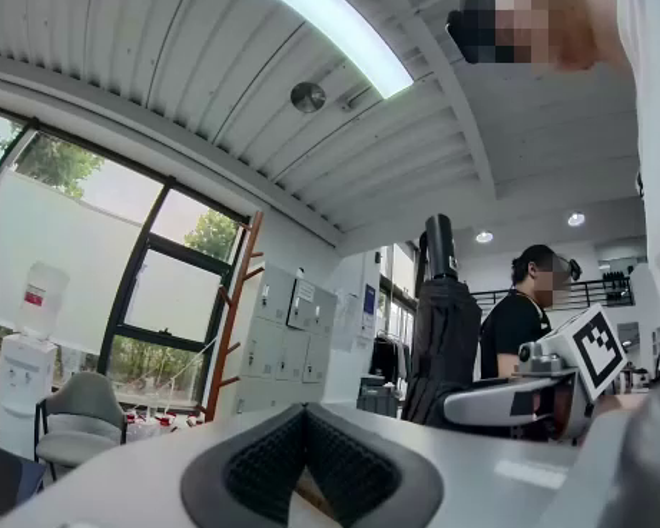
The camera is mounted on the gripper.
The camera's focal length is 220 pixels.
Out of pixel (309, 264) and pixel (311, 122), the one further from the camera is pixel (309, 264).
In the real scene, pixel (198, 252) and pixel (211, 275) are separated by 27 centimeters, point to point.
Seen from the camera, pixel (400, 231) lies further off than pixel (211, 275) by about 55 centimeters.
